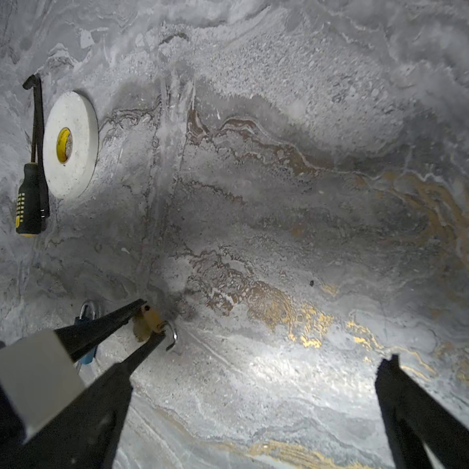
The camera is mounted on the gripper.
To push the white tape roll off the nearer of the photo's left and right edges, which side of it do I poke, right or left?
Answer:
right
Should the operator aim the camera further right or left to push the white tape roll out of the frame sooner?
Answer:
right
